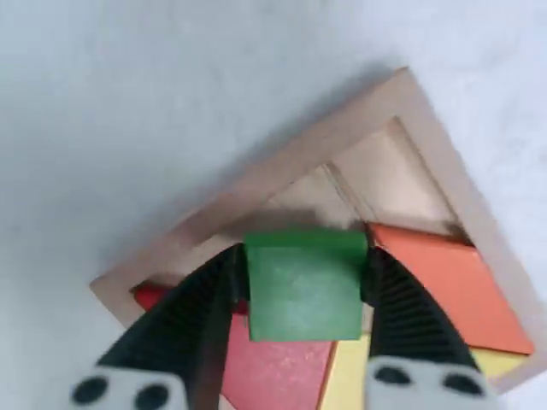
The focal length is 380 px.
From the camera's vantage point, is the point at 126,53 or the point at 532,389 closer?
the point at 126,53

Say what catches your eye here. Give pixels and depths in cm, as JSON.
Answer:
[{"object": "green square", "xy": [303, 295], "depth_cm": 11.8}, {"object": "tray", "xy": [256, 186], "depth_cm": 11.7}]

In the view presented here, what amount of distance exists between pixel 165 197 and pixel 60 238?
0.038 m

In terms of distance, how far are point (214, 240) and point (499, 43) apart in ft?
0.344

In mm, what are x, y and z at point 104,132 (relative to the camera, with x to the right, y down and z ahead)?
(-55, -22, 119)

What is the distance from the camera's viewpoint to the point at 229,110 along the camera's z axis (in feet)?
0.386

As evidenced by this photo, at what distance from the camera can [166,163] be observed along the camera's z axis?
0.122 metres

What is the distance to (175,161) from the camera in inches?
4.79

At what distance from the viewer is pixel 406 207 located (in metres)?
0.123

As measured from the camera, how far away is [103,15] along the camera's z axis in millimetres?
110

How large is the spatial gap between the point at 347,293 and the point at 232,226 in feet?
0.137

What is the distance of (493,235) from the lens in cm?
12.1

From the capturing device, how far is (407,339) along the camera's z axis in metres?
0.087

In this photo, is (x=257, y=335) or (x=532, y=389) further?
(x=532, y=389)

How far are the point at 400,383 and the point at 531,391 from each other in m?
0.113

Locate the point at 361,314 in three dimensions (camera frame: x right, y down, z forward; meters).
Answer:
(0.024, 0.034, 0.121)

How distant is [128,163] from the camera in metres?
0.121
